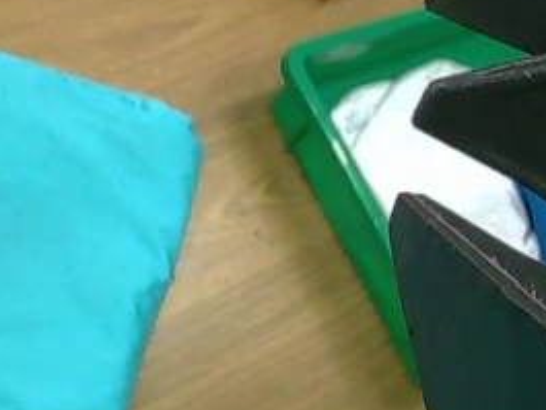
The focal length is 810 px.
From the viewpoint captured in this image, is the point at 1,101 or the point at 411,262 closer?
the point at 411,262

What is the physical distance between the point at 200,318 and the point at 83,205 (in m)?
0.100

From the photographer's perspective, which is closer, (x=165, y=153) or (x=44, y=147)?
(x=44, y=147)

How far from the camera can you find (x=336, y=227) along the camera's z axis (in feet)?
1.792

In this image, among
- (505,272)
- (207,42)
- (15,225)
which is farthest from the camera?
(207,42)

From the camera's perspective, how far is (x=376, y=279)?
0.530m

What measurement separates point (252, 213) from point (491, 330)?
1.411ft

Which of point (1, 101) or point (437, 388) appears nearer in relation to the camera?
point (437, 388)

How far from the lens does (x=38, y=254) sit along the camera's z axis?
435 millimetres

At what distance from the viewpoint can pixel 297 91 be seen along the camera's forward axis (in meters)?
0.512

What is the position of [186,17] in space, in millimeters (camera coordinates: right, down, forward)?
(-62, -134, 565)

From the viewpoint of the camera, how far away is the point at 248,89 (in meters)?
0.567

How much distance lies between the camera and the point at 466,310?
0.115 metres

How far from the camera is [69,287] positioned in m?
0.436

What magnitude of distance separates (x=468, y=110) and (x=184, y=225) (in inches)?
12.07

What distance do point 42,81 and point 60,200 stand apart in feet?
0.249

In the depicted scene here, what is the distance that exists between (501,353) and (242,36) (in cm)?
50.2

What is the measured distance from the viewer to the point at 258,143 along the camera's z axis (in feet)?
1.819

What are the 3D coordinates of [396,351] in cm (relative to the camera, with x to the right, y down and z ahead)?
(7.8, 9.3, 54.4)

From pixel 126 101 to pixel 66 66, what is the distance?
0.058 m

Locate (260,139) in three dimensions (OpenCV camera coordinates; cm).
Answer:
(-0.9, -4.6, 55.7)

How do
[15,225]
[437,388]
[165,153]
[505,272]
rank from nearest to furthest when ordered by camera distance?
1. [505,272]
2. [437,388]
3. [15,225]
4. [165,153]

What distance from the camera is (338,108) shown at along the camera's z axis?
0.586m
